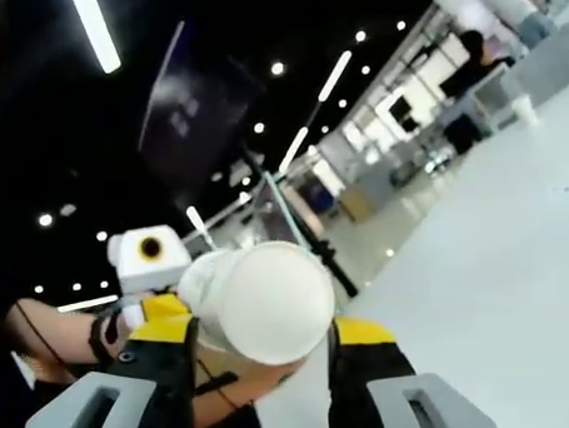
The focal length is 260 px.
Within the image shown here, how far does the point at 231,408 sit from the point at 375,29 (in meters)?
5.21

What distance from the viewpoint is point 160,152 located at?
0.86 m

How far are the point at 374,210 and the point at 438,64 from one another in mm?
3510

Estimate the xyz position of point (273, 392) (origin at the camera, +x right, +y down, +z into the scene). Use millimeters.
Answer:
(-14, 367, 457)

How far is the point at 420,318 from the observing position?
376 millimetres

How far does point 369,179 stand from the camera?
17.520 feet

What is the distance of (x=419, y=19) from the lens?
12.618 ft

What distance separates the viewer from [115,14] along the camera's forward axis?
1.35 m

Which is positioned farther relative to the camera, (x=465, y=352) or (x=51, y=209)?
(x=51, y=209)

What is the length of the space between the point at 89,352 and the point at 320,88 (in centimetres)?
509.2

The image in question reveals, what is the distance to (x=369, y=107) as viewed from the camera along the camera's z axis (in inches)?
206.28

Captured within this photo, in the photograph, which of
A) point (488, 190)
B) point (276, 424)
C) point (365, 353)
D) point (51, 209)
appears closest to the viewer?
point (365, 353)

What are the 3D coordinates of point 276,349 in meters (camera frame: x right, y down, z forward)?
(-0.002, 0.055, 0.098)

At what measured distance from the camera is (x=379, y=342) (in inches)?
3.41

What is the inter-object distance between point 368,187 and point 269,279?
218.94 inches

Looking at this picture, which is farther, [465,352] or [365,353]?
[465,352]

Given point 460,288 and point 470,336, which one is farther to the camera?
point 460,288

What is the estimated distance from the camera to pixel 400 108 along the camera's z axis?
414.7 cm

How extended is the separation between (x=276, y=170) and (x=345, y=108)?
86.45 inches

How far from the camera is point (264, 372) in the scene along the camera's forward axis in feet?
1.63

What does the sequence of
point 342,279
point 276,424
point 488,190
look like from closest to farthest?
point 276,424, point 488,190, point 342,279

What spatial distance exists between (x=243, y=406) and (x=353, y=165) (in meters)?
5.45

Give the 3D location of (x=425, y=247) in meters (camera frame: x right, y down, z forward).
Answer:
(0.358, 0.086, 0.601)
